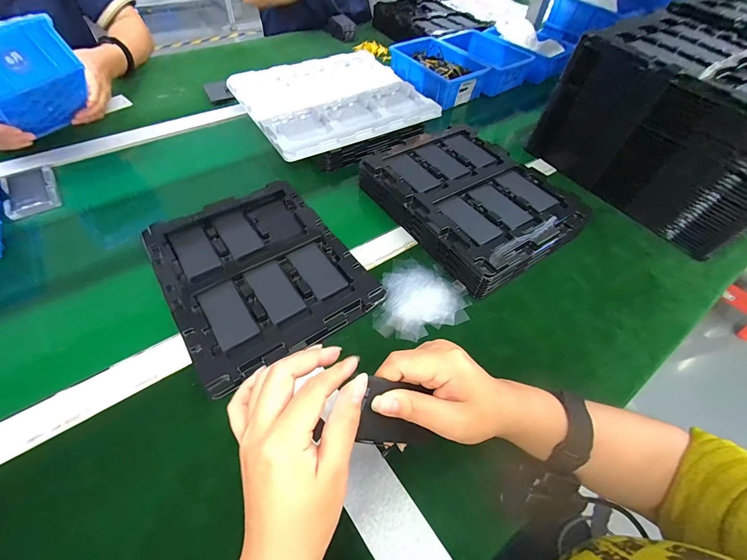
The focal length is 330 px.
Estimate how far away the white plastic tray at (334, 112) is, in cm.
63.0
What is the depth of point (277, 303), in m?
0.411
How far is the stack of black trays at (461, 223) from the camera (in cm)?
49.2
